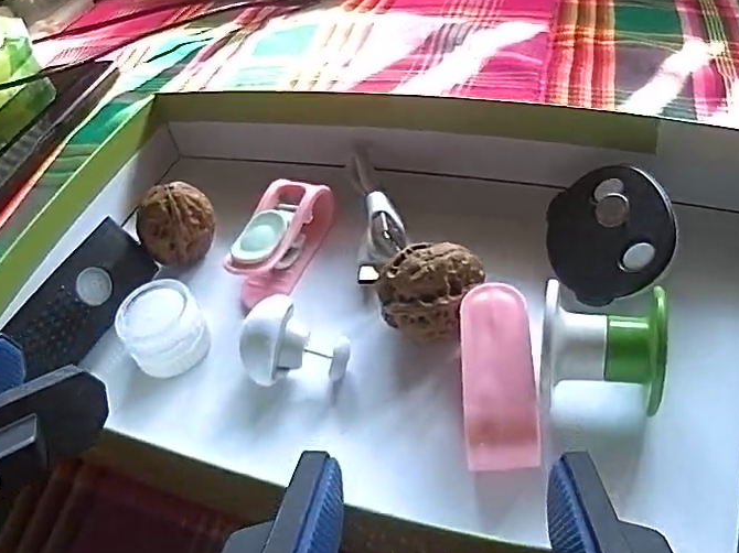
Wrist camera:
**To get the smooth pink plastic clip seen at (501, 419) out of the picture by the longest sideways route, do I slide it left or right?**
left

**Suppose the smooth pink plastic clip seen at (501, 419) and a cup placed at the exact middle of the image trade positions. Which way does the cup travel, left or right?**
right

